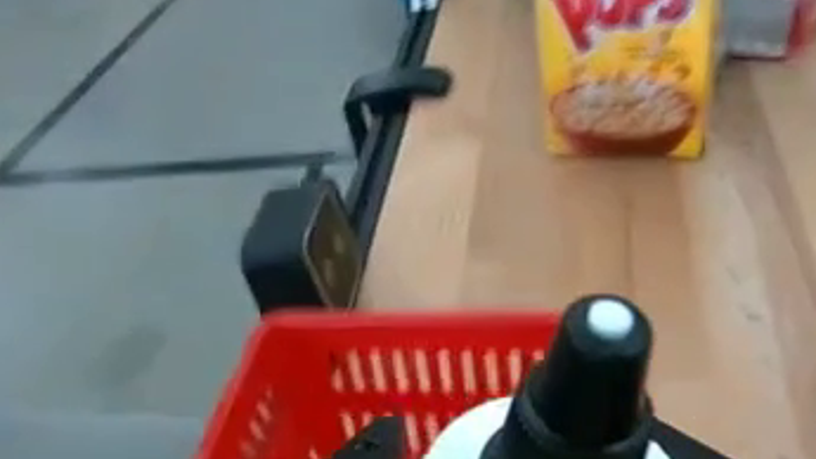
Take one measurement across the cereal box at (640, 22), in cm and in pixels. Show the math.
True size ≈ 7.5 cm
Endpoints: (538, 22), (720, 22)
Apparent size = 720 - 538 = 182 px
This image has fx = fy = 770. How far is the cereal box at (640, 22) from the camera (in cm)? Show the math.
Distance from the camera = focal length * true size / apparent size = 770 * 7.5 / 182 = 31.7 cm
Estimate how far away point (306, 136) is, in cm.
212.3
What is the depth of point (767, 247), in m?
0.303
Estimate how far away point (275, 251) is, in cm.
26.9
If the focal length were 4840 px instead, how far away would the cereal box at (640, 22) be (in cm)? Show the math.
Distance from the camera = focal length * true size / apparent size = 4840 * 7.5 / 182 = 199.5 cm
